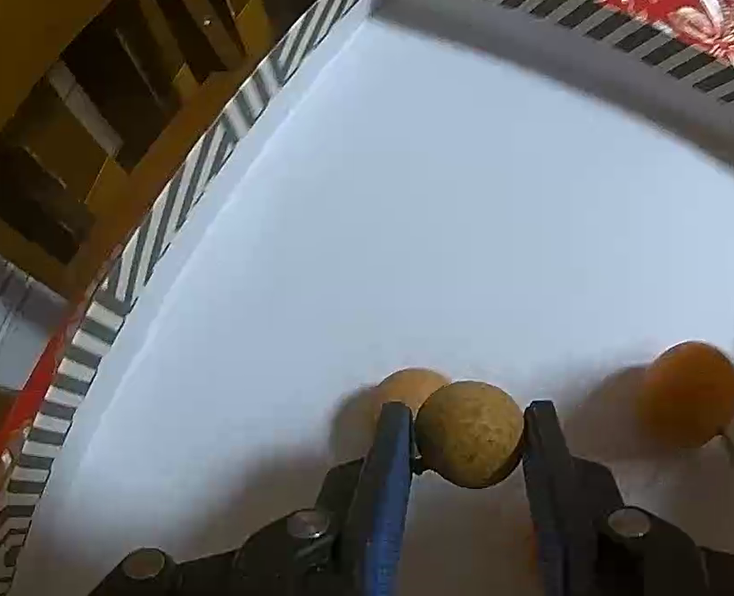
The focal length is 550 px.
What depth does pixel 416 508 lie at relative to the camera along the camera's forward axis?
6.40 inches

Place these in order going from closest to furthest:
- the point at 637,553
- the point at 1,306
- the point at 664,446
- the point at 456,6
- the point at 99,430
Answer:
1. the point at 637,553
2. the point at 664,446
3. the point at 99,430
4. the point at 456,6
5. the point at 1,306

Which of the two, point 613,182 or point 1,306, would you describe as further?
point 1,306

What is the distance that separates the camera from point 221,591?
0.237 ft

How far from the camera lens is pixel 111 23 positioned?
1.790ft

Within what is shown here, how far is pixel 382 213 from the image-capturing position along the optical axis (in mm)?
195

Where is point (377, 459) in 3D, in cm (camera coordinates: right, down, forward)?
(0.1, 3.0, 9.9)

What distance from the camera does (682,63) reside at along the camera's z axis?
0.173 metres

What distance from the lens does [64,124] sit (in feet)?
1.881

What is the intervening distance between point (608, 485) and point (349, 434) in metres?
0.100

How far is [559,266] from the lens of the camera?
181 millimetres

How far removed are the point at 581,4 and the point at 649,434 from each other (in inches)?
6.43

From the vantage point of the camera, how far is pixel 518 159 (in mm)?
196

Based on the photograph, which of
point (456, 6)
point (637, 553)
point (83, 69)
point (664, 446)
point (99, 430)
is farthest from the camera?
point (83, 69)

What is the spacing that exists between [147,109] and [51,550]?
2.216 feet

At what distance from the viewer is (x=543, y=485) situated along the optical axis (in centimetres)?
8.8

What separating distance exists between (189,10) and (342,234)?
49.5cm

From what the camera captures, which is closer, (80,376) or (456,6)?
(80,376)

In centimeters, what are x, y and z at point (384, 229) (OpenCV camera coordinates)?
(0.6, -2.4, 19.3)

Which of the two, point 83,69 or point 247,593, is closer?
point 247,593

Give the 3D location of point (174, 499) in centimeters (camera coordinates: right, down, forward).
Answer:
(-6.8, 6.8, 17.1)

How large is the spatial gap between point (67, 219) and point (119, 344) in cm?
57.1
